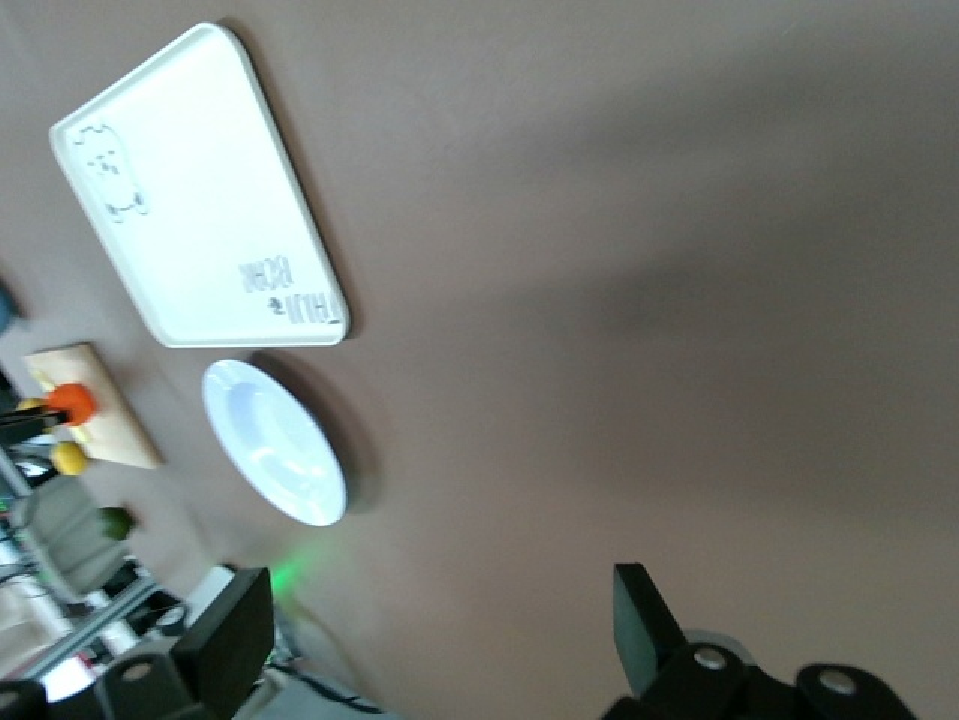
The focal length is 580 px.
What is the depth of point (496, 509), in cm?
52.0
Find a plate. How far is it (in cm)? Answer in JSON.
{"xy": [274, 441], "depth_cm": 68.8}
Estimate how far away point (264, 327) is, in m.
0.591
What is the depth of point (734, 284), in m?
0.309
